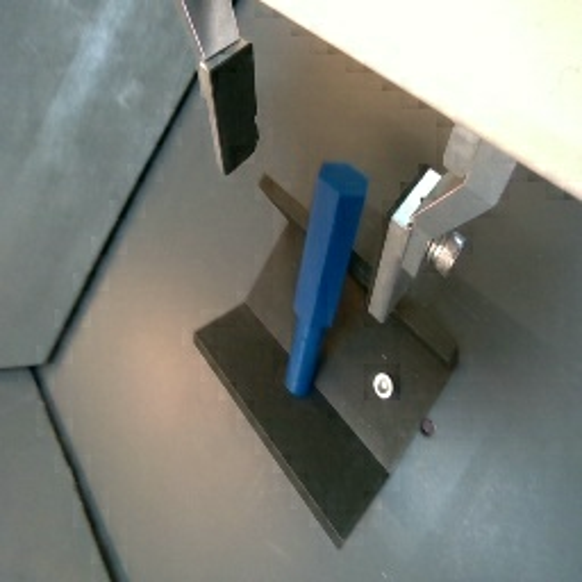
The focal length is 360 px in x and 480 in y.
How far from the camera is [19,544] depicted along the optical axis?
25.3cm

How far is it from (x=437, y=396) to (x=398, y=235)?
106 mm

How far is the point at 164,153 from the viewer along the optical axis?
311 mm

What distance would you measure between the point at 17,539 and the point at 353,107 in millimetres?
330

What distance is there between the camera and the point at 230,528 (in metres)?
0.223

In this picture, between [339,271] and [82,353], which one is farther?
[82,353]

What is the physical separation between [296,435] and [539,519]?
114 millimetres

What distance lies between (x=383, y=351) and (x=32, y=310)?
11.91 inches

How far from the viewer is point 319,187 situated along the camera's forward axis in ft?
0.463

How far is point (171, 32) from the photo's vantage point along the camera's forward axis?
0.966 feet

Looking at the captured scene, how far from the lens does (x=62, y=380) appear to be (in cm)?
31.8

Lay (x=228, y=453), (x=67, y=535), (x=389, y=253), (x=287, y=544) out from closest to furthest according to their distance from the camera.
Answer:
(x=389, y=253)
(x=287, y=544)
(x=228, y=453)
(x=67, y=535)

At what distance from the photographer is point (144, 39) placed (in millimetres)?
292

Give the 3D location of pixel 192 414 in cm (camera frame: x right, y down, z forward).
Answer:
(-6.6, 6.6, 25.1)

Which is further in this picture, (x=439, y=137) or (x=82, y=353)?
(x=82, y=353)

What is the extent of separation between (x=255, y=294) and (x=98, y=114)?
18.7 centimetres

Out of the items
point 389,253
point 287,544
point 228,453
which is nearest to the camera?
point 389,253

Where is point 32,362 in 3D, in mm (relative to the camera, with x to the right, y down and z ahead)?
(-229, 49, 320)

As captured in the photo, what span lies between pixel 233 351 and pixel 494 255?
150mm

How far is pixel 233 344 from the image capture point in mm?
215

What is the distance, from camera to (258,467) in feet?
0.730

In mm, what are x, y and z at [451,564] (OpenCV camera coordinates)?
(81, 100, 170)
